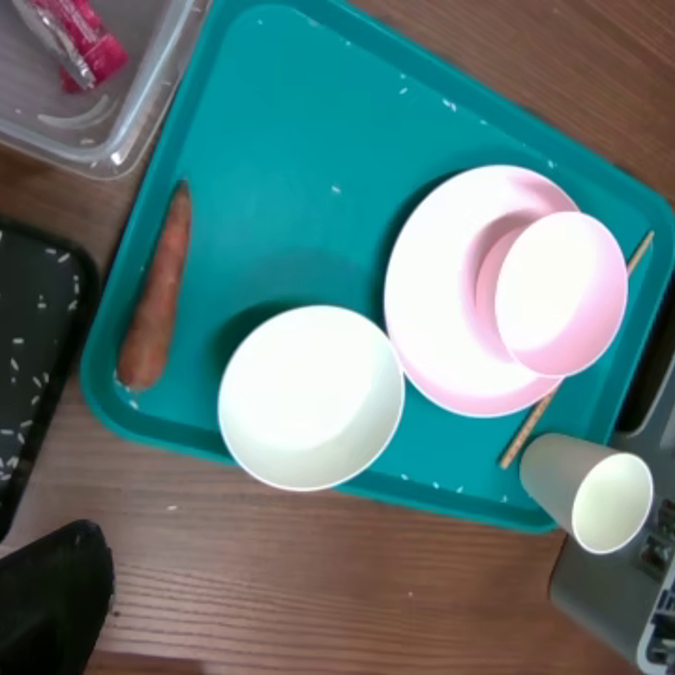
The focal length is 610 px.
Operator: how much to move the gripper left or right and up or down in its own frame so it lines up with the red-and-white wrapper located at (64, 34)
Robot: 16.8 centimeters left and 7.7 centimeters up
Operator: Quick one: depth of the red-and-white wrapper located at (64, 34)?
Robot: around 29.8 centimeters
